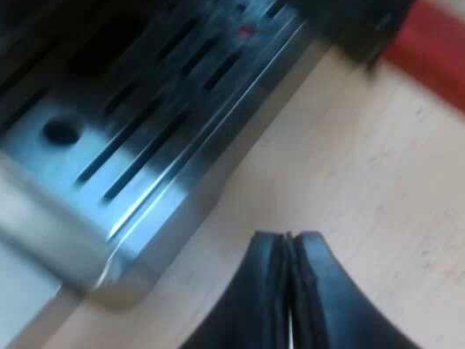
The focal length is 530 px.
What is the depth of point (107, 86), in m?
0.279
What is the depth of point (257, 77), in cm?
29.4
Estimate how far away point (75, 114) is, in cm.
27.1
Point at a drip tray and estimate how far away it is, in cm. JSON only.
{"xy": [122, 97], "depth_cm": 27.8}
